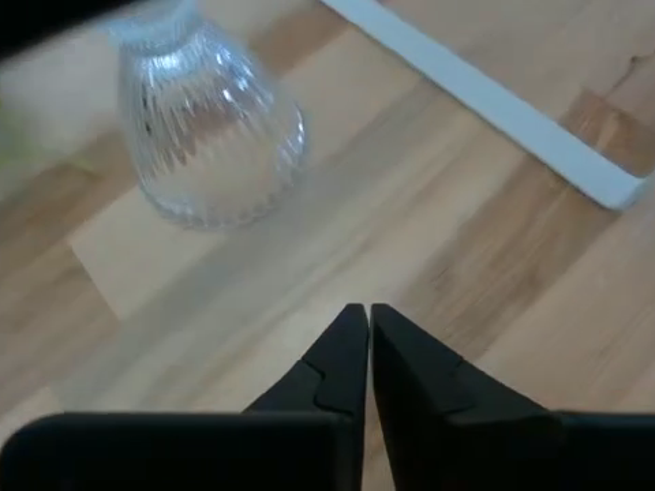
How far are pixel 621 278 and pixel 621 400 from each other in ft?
0.124

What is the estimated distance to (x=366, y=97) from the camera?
0.572 feet

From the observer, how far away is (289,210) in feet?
0.516

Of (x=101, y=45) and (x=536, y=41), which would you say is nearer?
(x=536, y=41)

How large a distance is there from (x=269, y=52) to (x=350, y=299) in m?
0.115

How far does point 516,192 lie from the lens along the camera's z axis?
0.154 m

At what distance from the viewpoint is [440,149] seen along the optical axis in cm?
16.2

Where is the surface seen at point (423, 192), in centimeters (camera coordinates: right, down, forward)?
(3.4, -1.8, 15.6)

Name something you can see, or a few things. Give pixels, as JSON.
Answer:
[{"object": "clear glass holder", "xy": [210, 150]}]

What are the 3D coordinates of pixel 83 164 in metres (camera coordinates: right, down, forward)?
(-0.101, -0.034, 0.183)

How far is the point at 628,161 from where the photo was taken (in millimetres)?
155

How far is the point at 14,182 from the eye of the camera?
18.1cm

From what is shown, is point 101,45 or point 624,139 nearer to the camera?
point 624,139

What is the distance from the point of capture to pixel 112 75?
20.1 centimetres

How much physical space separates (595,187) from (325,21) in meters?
0.130

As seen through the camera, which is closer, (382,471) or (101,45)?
(382,471)

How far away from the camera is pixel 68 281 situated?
161 millimetres

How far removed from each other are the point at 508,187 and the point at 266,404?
4.96 inches
